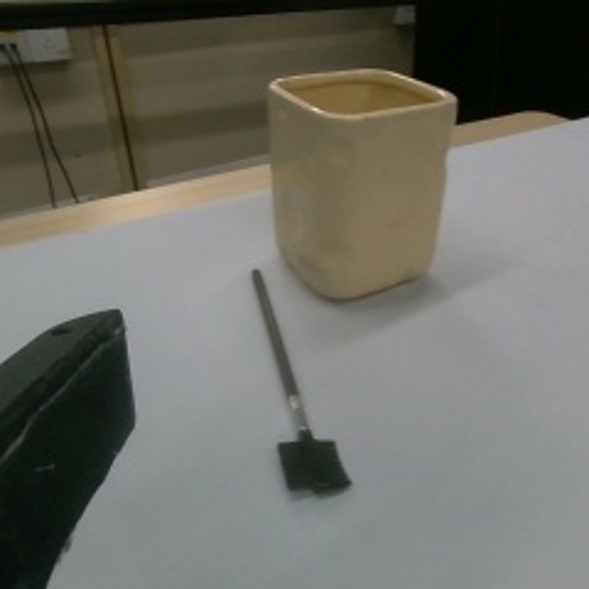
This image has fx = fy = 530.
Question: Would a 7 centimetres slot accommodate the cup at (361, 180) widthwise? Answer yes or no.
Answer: no

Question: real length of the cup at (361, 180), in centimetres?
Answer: approximately 13.6 centimetres

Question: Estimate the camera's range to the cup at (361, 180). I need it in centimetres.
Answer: approximately 25.8 centimetres

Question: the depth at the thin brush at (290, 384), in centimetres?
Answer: approximately 25.1 centimetres

